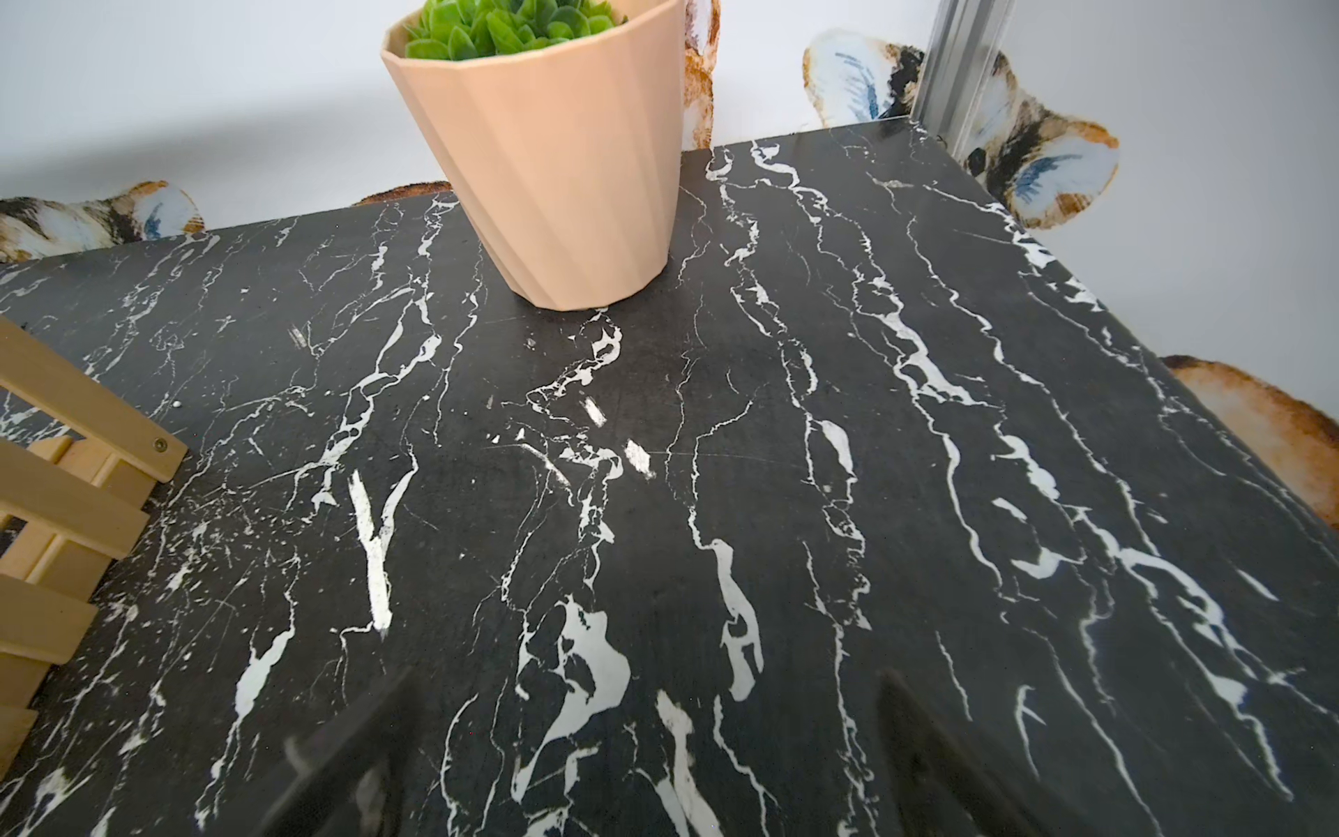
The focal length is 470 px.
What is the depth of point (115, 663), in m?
0.183
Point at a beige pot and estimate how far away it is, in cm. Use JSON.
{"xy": [551, 129], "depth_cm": 18.6}
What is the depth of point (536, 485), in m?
0.208
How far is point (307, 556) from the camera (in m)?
0.201
